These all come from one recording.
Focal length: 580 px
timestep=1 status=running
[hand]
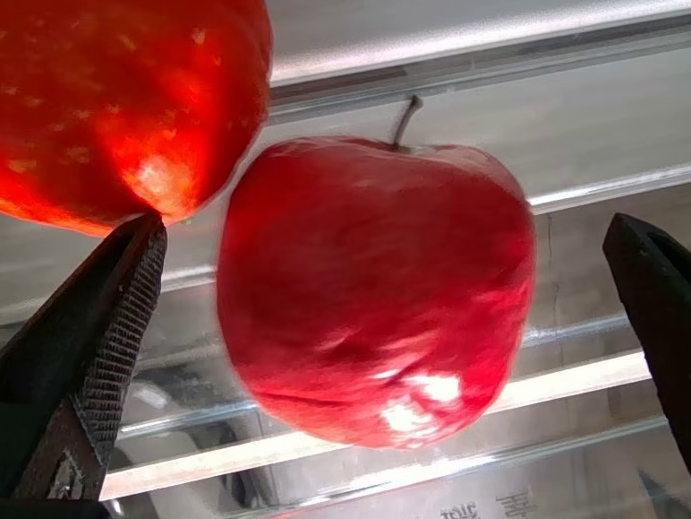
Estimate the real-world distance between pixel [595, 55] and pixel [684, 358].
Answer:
about 16 cm
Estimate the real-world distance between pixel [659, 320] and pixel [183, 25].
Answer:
about 11 cm
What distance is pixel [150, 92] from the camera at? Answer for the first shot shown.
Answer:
about 12 cm
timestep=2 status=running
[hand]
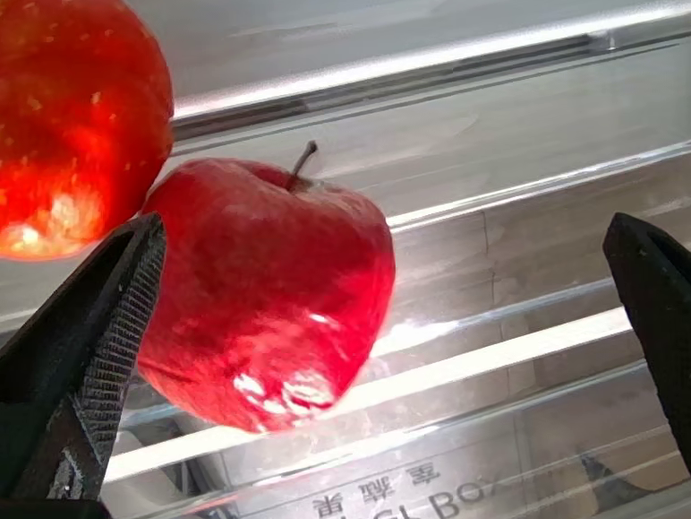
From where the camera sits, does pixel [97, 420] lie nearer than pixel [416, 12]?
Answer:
yes
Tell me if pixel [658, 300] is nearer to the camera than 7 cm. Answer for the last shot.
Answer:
no
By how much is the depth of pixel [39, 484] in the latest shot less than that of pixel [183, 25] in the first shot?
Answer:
5 cm
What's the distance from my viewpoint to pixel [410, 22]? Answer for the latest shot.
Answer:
about 23 cm
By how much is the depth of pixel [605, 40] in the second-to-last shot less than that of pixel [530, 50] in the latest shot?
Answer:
4 cm
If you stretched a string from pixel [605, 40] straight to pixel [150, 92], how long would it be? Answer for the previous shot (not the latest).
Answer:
about 17 cm
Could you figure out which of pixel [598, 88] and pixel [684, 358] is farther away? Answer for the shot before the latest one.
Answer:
pixel [598, 88]
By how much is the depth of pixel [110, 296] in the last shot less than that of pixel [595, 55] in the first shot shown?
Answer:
12 cm
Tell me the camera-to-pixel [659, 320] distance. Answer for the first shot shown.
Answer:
about 10 cm
